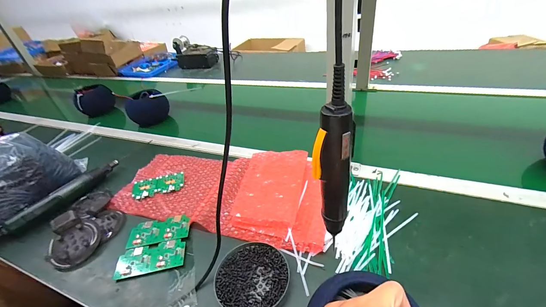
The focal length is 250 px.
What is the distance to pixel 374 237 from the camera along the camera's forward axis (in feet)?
1.397

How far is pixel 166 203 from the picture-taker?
547 millimetres

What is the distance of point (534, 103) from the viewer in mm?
758

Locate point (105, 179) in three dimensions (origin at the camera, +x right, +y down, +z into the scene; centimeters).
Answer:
(-41.8, 6.4, 63.7)

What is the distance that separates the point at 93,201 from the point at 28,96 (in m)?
1.277

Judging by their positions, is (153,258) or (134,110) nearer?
(153,258)

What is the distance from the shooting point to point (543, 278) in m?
0.350

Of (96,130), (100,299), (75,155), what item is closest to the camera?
(100,299)

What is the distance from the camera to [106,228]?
51.3 cm

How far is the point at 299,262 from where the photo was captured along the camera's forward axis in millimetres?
410

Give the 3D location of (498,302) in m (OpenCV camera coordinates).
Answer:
(0.296, 0.196, 0.334)

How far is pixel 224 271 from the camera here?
0.396 m

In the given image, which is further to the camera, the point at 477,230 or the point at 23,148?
the point at 23,148

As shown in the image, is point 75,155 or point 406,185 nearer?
point 406,185

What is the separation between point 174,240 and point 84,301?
0.165 metres

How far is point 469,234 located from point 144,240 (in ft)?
1.849

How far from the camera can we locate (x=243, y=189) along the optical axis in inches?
20.58

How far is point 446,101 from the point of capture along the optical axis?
790mm

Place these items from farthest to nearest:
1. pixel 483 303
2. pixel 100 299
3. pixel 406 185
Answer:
pixel 406 185 → pixel 100 299 → pixel 483 303

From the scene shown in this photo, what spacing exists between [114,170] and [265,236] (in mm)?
461

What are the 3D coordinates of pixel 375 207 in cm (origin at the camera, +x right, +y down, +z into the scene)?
(18.8, 10.0, 46.7)

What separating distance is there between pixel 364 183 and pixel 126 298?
0.468 metres

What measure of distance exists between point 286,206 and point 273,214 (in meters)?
0.028
